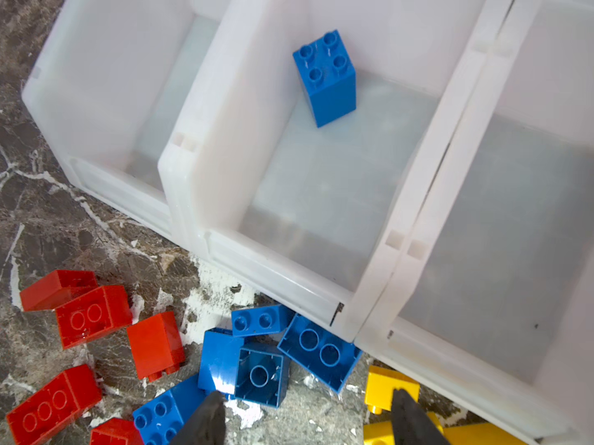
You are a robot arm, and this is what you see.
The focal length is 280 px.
Input: If a loop walks image rows from top to bottom, which of the yellow lego at (387, 380) or the blue lego at (326, 69) does it hit first?
Output: The blue lego
Input: Which vertical rule-of-thirds line is the yellow lego at (387, 380) nearer to: left or right?
Output: Right
